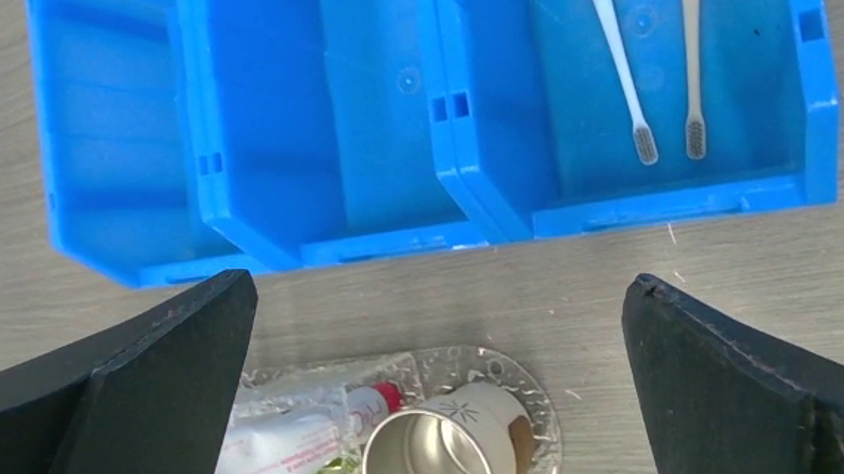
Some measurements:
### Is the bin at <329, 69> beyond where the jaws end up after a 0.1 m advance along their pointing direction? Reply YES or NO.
YES

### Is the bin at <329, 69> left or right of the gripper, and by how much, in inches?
Estimate: 3.1 in to the left.

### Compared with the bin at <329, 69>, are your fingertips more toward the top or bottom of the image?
The fingertips are closer to the bottom edge than the bin at <329, 69>.

